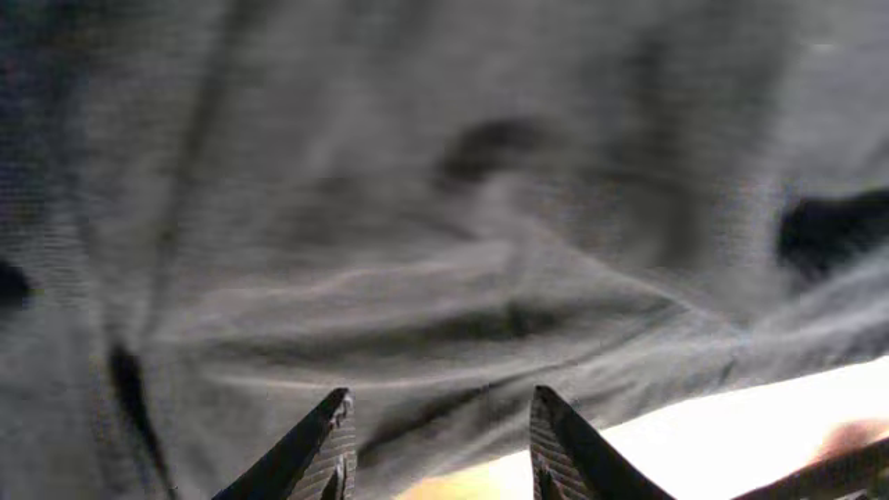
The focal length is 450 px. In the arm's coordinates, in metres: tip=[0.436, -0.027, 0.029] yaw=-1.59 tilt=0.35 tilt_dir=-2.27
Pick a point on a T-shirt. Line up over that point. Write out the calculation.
T-shirt: at (434, 203)
Spot straight below the gripper: (400, 275)
Offset right in the image: about 0.010 m
Offset up in the image: about 0.022 m
Image right, in the arm's axes = (cos(yaw), sin(yaw)) = (cos(-1.59), sin(-1.59)) = (-0.019, -1.000)
Image up, in the arm's axes = (-sin(yaw), cos(yaw)) = (1.000, -0.019)
Move = offset right * image right + offset up * image up = 0.010 * (-0.019, -1.000) + 0.022 * (1.000, -0.019) = (0.022, -0.010) m
Target = tip + move = (0.436, -0.027) + (0.022, -0.010) = (0.458, -0.037) m
Distance to move = sqrt(0.022^2 + (-0.010)^2) = 0.024 m
Lined up already (within 0.02 m)? 0.024 >= 0.02, so no
